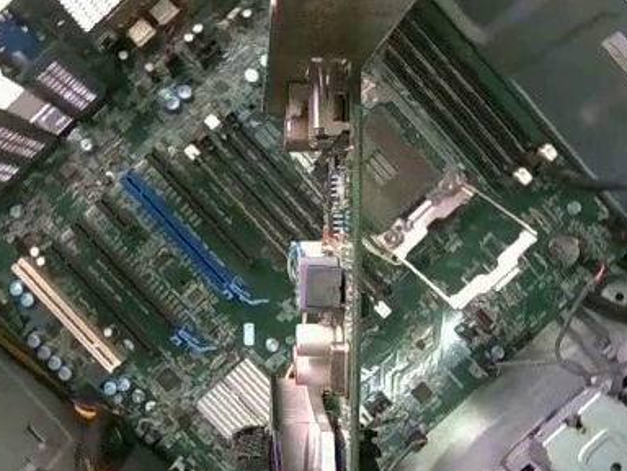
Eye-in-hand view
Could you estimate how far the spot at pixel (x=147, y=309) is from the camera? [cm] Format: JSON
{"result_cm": 38.4}

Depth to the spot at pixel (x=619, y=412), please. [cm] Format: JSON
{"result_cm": 33.1}

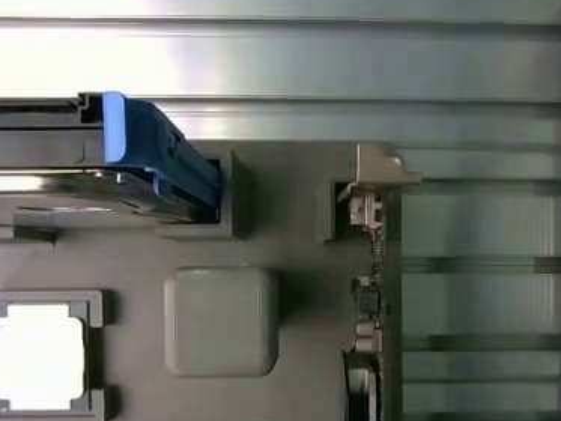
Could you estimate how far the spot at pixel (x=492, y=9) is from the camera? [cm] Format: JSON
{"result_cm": 30.1}

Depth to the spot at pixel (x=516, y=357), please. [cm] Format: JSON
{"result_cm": 28.6}

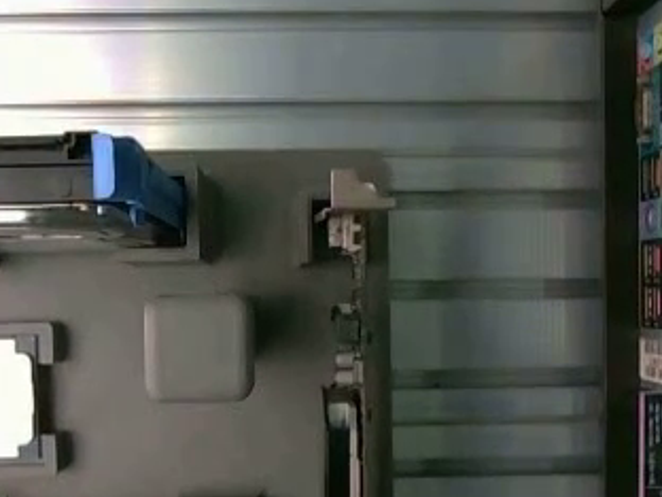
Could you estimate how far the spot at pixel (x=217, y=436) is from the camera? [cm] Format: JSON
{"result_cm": 36.0}

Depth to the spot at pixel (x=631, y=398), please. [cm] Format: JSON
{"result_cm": 35.6}

